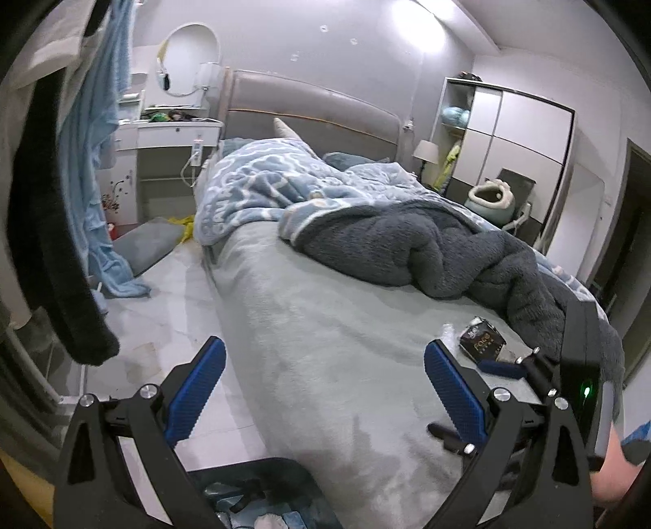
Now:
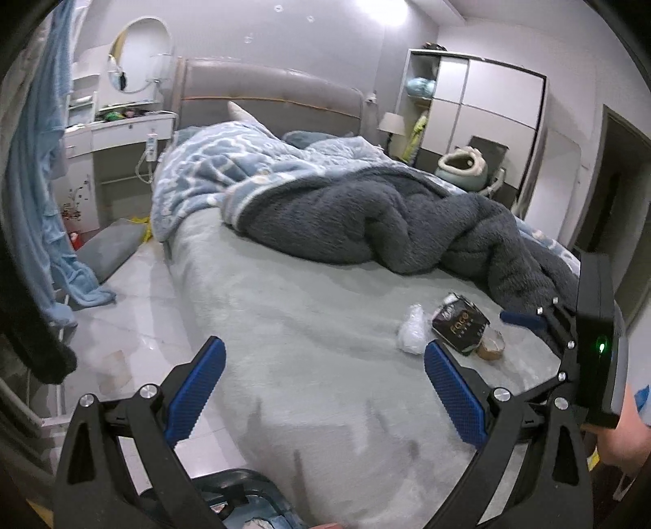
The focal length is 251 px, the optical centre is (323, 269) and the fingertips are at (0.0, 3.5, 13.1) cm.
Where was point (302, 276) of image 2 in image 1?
[353, 292]
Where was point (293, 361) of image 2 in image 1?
[347, 361]
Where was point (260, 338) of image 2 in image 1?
[319, 341]
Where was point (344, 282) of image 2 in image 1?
[389, 301]
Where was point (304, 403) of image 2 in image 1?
[354, 396]
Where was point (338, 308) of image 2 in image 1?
[384, 322]
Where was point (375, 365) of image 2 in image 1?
[413, 369]
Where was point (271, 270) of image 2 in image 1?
[327, 285]
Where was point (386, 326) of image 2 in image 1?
[422, 339]
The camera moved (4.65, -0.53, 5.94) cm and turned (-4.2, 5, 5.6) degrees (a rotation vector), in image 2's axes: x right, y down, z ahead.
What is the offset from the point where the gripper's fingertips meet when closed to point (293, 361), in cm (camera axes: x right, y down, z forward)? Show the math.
Same point in image 1: (347, 361)
Lens distortion: too large to triangulate
Depth by eye: about 24.8 cm
Right of the camera: about -3.1 cm
Down from the camera: about 9.6 cm
From the fingertips = (right, down, depth) - fingertips = (-3.1, 9.6, 24.8) - (0.0, 3.5, 13.1) = (-3.1, 6.1, 11.7) cm
Between the fingers? no
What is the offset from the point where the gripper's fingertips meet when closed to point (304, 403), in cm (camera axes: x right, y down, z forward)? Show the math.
Same point in image 1: (354, 396)
Lens distortion: too large to triangulate
Depth by eye: about 21.3 cm
Right of the camera: about -1.8 cm
Down from the camera: about 12.7 cm
From the fingertips = (right, down, depth) - fingertips = (-1.8, 12.7, 21.3) - (0.0, 3.5, 13.1) = (-1.8, 9.2, 8.2) cm
Between the fingers? no
